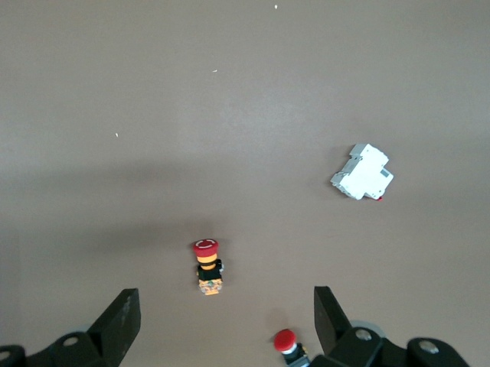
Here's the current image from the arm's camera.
To line the hand up with the white circuit breaker, how far left or right, and how far up or down in cm? Round it. Count left and down as positive. [-19, -4]
Ignoring left-right and up-down, how far ahead of the fingers along the approach axis is the white circuit breaker in cm? Round it. 28
